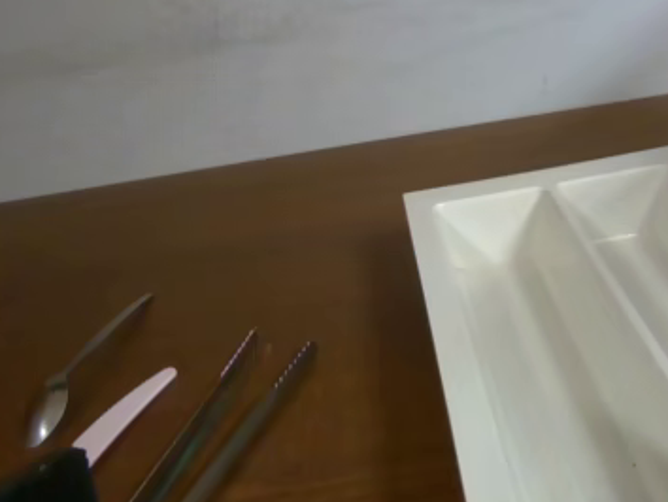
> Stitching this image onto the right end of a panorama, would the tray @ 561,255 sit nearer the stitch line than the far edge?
No
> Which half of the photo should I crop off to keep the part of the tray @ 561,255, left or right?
Left
